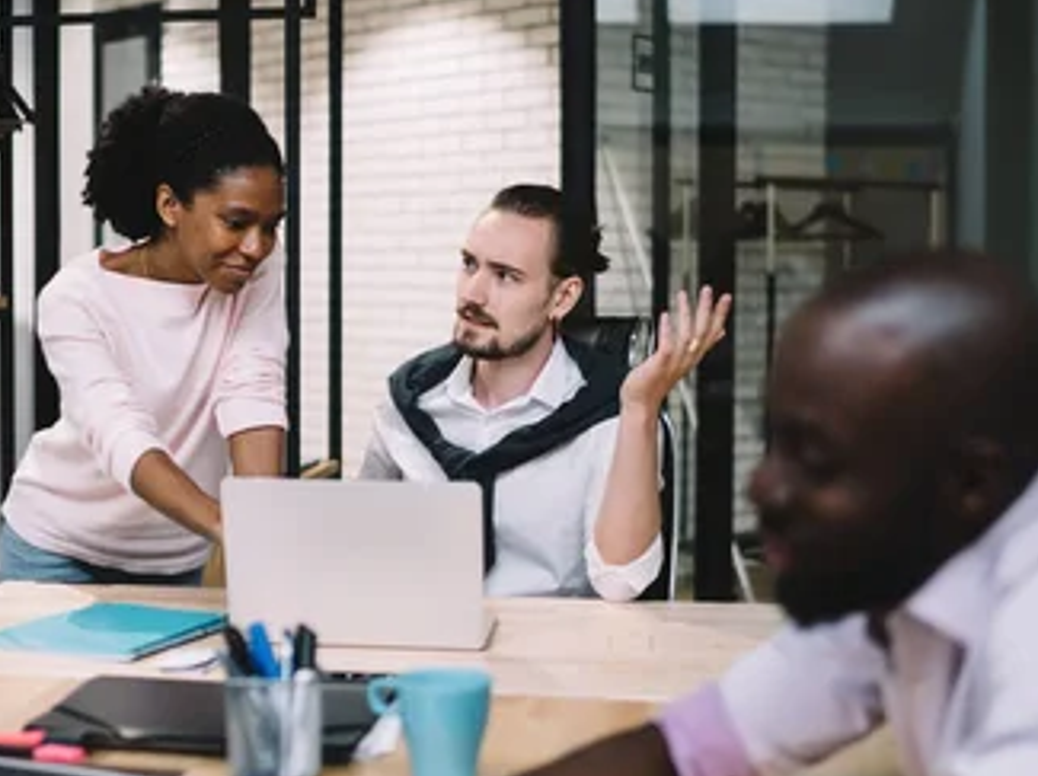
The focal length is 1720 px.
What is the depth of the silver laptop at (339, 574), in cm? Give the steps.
Opposite edges: (224, 561), (482, 567)
Real size across the view ≈ 25.9 cm
Size in the image = √((482 - 224)² + (567 - 561)²) = 258 px
Depth = focal length · real size / size in the image = 1720 · 25.9 / 258 = 172.7 cm
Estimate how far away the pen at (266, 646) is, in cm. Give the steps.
Opposite edges: (252, 622), (277, 678)
Real size across the view ≈ 4.9 cm
Size in the image = √((277 - 252)² + (678 - 622)²) = 61 px
Depth = focal length · real size / size in the image = 1720 · 4.9 / 61 = 138.2 cm
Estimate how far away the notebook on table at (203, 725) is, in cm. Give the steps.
Opposite edges: (30, 721), (376, 721)
Real size across the view ≈ 29.5 cm
Size in the image = 376 - 30 = 346 px
Depth = focal length · real size / size in the image = 1720 · 29.5 / 346 = 146.6 cm
